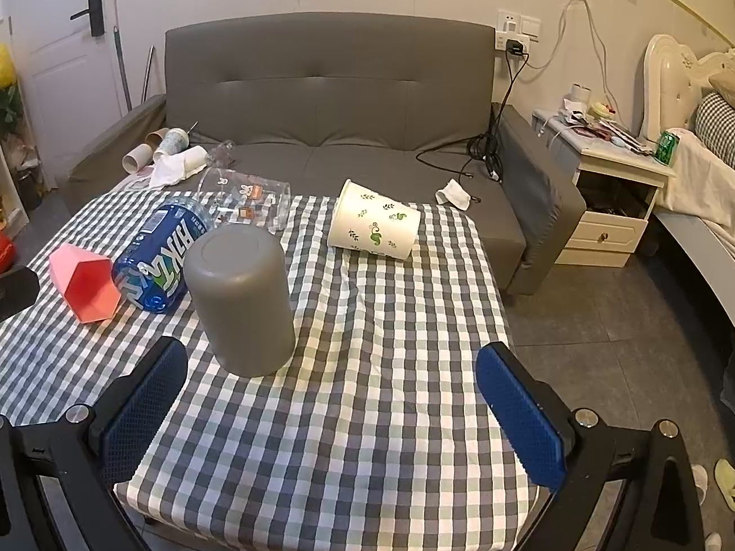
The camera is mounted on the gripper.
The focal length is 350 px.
Based on the image, is the plain grey cylindrical cup at (235, 267) less than 30 millimeters across? Return a boolean. false
Reply with right or left: which side of the white paper cup at (372, 222) is the blue-labelled bottle at (147, 272) on in the image? left
Suppose the white paper cup at (372, 222) doesn't move. Would the plain grey cylindrical cup at (235, 267) have to travel farther from the camera or closer to the camera to reach it? farther
State whether the white paper cup at (372, 222) lies to the right or left of the plain grey cylindrical cup at (235, 267) as seen in the image. right
